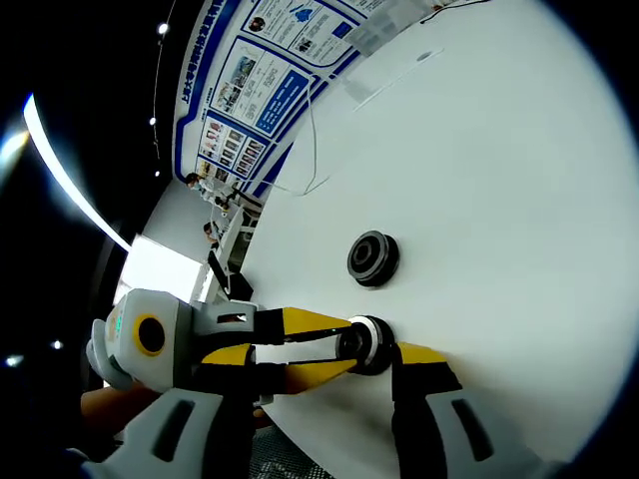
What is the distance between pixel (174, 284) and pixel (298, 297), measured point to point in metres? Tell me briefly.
Somewhere around 4.11 metres.
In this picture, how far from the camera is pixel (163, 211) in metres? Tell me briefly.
Approximately 3.34 metres.
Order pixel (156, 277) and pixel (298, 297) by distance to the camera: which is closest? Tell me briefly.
Pixel (298, 297), by the look of it.
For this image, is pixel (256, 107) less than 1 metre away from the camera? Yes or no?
no
